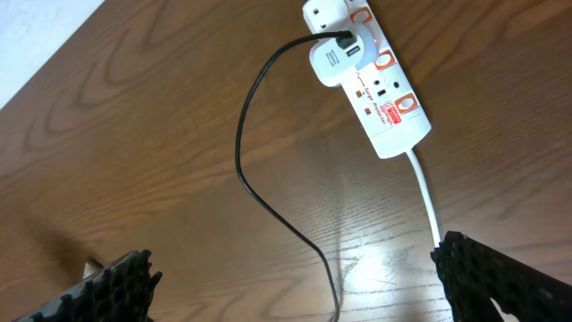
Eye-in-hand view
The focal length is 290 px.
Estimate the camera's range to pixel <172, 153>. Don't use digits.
Forty-seven centimetres.

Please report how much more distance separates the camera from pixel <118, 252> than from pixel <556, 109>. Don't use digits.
Twenty-eight centimetres.

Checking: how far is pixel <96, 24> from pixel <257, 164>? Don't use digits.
Thirty-seven centimetres.

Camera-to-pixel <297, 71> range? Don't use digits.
Thirty-eight centimetres.

